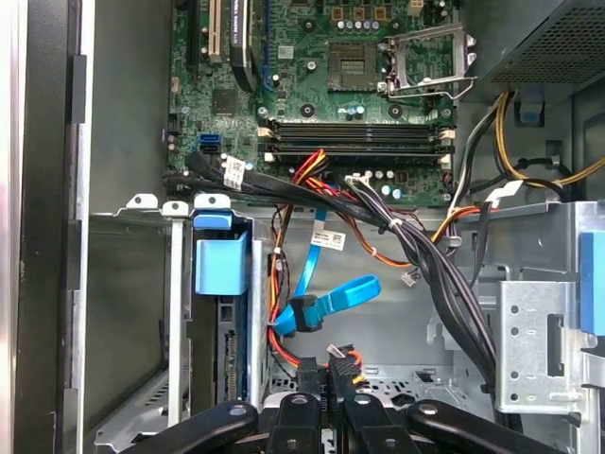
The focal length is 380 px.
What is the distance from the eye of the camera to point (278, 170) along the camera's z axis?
1.046 ft

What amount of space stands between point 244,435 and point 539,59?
288 mm

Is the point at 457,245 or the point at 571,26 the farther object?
the point at 457,245

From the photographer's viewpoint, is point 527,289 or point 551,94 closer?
point 527,289

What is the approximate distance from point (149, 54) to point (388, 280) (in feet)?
0.875

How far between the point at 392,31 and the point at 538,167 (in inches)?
6.80

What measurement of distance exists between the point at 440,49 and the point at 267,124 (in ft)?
0.534

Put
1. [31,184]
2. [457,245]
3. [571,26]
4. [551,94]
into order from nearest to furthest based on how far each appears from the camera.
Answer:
1. [31,184]
2. [571,26]
3. [457,245]
4. [551,94]

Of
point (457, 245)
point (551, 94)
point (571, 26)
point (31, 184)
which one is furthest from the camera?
point (551, 94)

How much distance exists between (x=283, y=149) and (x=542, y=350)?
22.5 cm

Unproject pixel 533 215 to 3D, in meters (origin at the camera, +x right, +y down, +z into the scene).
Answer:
(0.126, -0.009, 0.201)

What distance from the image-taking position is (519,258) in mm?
217

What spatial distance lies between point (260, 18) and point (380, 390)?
11.88 inches

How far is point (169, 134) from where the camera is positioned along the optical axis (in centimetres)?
31.7

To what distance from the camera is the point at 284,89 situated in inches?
12.68

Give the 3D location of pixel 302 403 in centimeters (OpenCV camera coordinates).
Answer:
(0.1, 5.1, 11.1)

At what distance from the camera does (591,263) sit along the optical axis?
0.163 metres

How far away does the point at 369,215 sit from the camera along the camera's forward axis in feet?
0.864

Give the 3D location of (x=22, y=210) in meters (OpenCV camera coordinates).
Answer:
(-0.124, -0.009, 0.166)

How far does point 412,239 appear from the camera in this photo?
25.1 cm

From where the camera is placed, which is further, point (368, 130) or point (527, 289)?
point (368, 130)

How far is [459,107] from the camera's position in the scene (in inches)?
12.90

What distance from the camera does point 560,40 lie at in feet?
0.749
